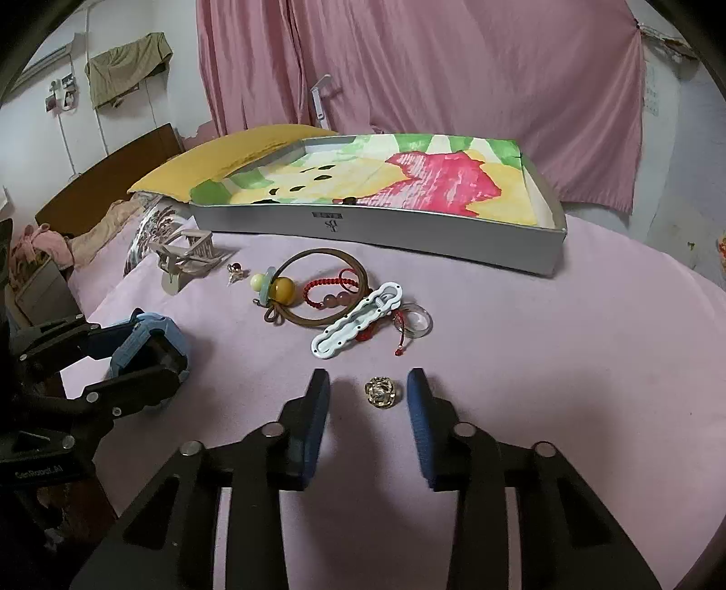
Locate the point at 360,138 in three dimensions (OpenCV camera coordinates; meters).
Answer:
(-0.006, -0.250, 0.363)

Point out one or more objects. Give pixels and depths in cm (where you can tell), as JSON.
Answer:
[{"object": "white clip", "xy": [359, 327], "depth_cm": 14.3}, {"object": "small gold ring", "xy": [382, 391]}, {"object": "red cord bracelet", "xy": [331, 288]}]

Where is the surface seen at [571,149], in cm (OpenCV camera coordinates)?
(86.0, -65.5, 78.7)

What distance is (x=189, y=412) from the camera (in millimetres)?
121

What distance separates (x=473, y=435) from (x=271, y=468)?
5.9 cm

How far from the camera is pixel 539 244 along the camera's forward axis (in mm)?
146

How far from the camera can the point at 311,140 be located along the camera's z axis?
0.390 m

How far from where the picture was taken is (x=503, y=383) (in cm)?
12.0

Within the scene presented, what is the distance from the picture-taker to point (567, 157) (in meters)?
0.819

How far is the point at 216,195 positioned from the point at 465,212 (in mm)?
269

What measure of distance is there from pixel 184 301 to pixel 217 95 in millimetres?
1981

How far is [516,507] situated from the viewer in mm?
79

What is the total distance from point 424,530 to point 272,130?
92.4 cm

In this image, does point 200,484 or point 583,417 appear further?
point 583,417

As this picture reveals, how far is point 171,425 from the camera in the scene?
115mm

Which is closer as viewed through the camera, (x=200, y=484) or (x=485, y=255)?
(x=200, y=484)

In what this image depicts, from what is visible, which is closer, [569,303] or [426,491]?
[426,491]

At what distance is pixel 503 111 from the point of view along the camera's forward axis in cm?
83.5
